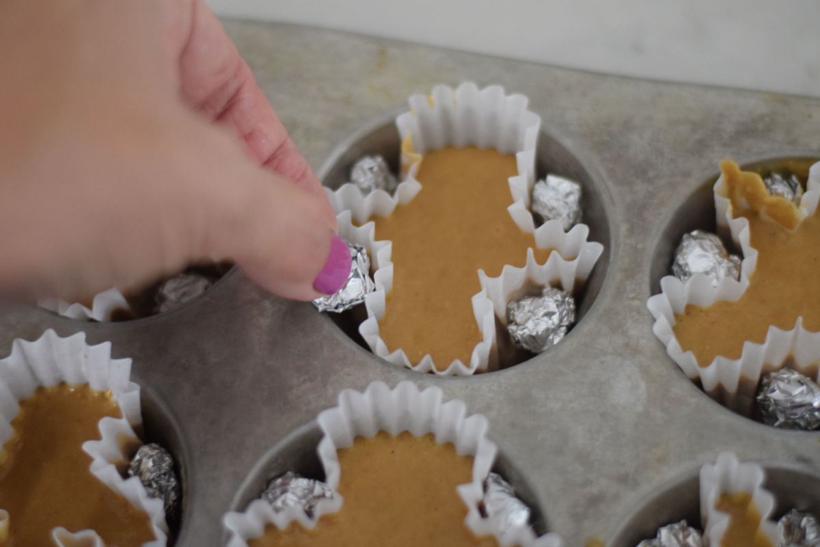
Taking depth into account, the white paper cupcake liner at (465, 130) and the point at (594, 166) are 3.4 centimeters apart.
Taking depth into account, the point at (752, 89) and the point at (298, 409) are 12.9 centimeters apart.
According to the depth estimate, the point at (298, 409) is 22.0 centimeters from the camera.
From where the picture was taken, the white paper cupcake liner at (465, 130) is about 25.9 centimeters away.
